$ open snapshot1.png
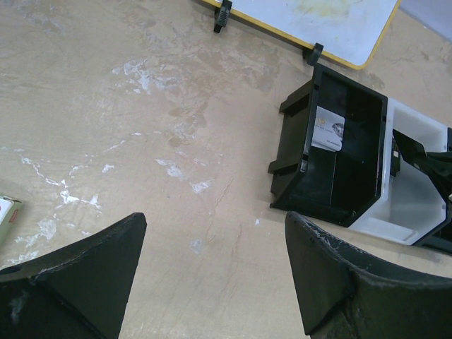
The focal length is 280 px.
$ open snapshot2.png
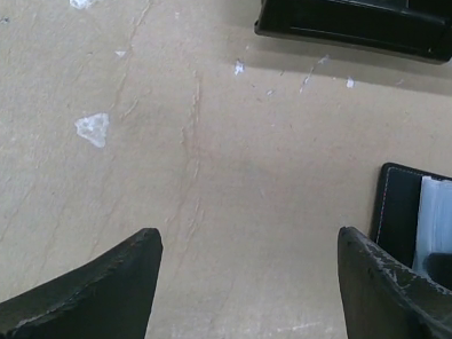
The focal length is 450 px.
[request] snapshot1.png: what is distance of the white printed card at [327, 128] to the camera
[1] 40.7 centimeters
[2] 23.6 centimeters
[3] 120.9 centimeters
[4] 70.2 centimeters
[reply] 1
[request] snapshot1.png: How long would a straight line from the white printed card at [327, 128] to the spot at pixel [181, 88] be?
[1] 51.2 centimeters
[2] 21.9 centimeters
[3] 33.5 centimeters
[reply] 2
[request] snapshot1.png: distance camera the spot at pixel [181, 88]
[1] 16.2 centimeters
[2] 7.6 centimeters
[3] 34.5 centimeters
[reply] 3
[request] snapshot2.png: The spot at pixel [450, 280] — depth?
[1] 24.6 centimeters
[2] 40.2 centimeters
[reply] 1
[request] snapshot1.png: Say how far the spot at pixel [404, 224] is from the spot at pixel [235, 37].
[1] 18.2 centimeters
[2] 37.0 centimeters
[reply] 2
